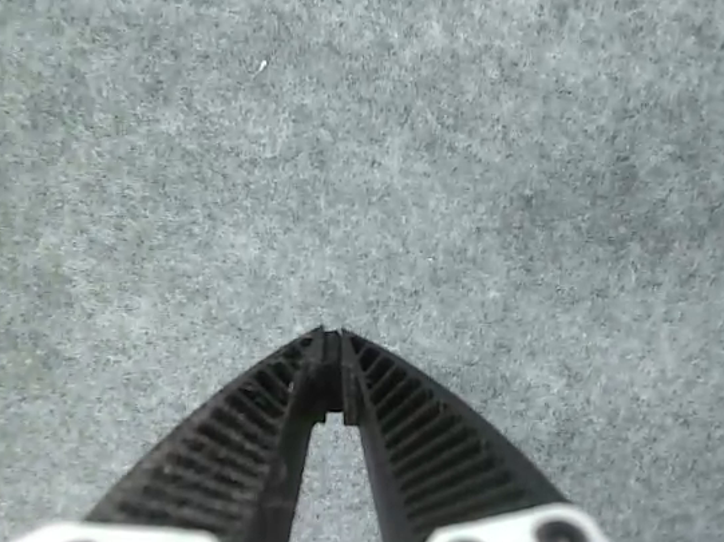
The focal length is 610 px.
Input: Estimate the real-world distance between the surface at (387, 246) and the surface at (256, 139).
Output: Around 0.053 m
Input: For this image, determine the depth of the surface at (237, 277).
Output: Around 0.203 m
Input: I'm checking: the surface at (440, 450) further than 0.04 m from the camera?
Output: Yes
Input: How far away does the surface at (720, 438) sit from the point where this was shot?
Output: Around 0.200 m
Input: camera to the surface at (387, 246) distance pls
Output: Around 0.195 m
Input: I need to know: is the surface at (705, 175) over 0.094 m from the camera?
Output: Yes
